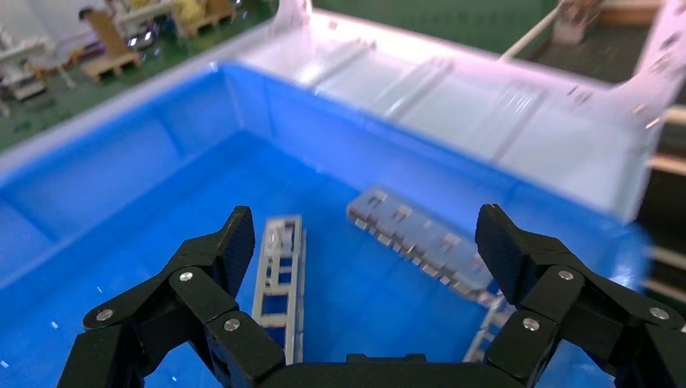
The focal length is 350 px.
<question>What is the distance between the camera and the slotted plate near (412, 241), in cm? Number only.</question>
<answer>25.7</answer>
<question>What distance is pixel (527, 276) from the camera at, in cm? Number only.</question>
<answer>11.9</answer>
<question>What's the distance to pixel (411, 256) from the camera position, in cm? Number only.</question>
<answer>26.1</answer>
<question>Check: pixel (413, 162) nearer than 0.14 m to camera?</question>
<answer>No.</answer>
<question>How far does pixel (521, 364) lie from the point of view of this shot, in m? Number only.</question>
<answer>0.073</answer>
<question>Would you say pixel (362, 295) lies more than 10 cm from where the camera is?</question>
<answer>Yes.</answer>
